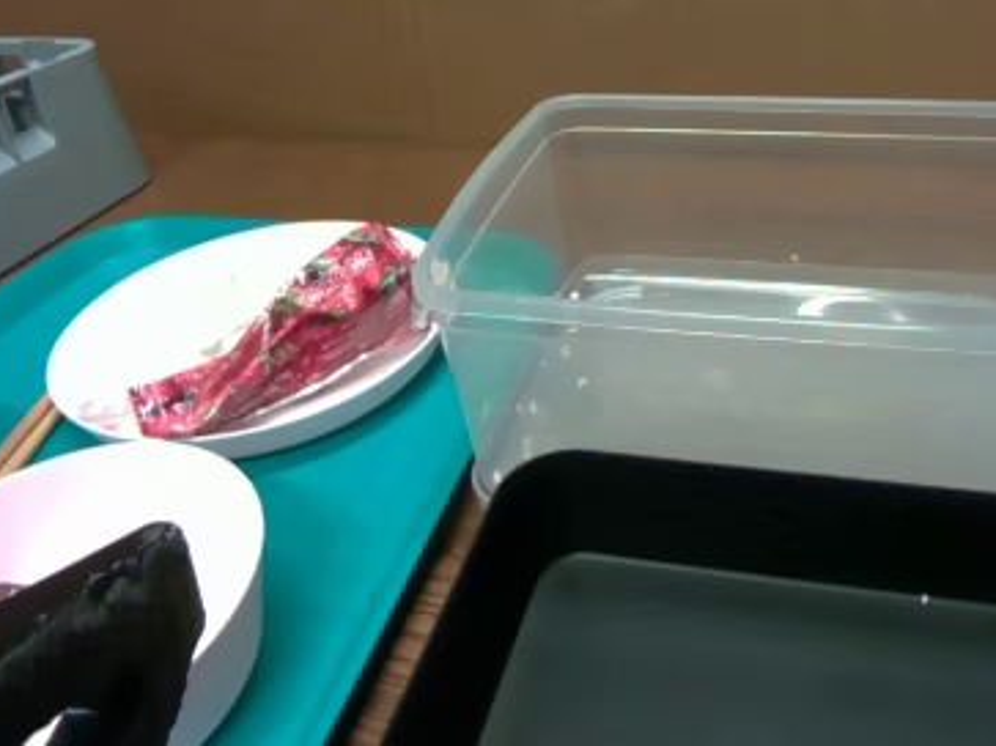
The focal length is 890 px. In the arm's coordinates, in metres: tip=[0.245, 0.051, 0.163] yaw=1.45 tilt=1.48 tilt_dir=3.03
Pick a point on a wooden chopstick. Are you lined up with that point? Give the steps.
Wooden chopstick: at (31, 434)
Spot straight below the gripper: below the picture
Error right in the picture ≈ -0.271 m
Error up in the picture ≈ 0.230 m
Picture right, in the arm's axes = (cos(yaw), sin(yaw)) = (cos(1.45), sin(1.45)) = (0.121, 0.993)
Picture up, in the arm's axes = (-sin(yaw), cos(yaw)) = (-0.993, 0.121)
Move = error right × picture right + error up × picture up = -0.271 × (0.121, 0.993) + 0.230 × (-0.993, 0.121) = (-0.261, -0.241) m
New position = tip + move = (0.245, 0.051) + (-0.261, -0.241) = (-0.016, -0.190) m
Distance to move = √((-0.261)² + (-0.241)²) = 0.355 m
Lined up (within 0.02 m)? 0.355 ≥ 0.02, so no
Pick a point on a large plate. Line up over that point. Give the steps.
Large plate: at (141, 335)
Spot straight below the gripper: below the picture
Error right in the picture ≈ -0.251 m
Error up in the picture ≈ 0.297 m
Picture right, in the arm's axes = (cos(yaw), sin(yaw)) = (cos(1.45), sin(1.45)) = (0.121, 0.993)
Picture up, in the arm's axes = (-sin(yaw), cos(yaw)) = (-0.993, 0.121)
Move = error right × picture right + error up × picture up = -0.251 × (0.121, 0.993) + 0.297 × (-0.993, 0.121) = (-0.325, -0.213) m
New position = tip + move = (0.245, 0.051) + (-0.325, -0.213) = (-0.080, -0.162) m
Distance to move = √((-0.325)² + (-0.213)²) = 0.389 m
Lined up already (within 0.02 m)? 0.389 ≥ 0.02, so no
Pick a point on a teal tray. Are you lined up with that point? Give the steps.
Teal tray: at (360, 486)
Spot straight below the gripper: below the picture
Error right in the picture ≈ -0.115 m
Error up in the picture ≈ 0.198 m
Picture right, in the arm's axes = (cos(yaw), sin(yaw)) = (cos(1.45), sin(1.45)) = (0.121, 0.993)
Picture up, in the arm's axes = (-sin(yaw), cos(yaw)) = (-0.993, 0.121)
Move = error right × picture right + error up × picture up = -0.115 × (0.121, 0.993) + 0.198 × (-0.993, 0.121) = (-0.211, -0.090) m
New position = tip + move = (0.245, 0.051) + (-0.211, -0.090) = (0.034, -0.039) m
Distance to move = √((-0.211)² + (-0.090)²) = 0.229 m
Lined up (within 0.02 m)? 0.229 ≥ 0.02, so no
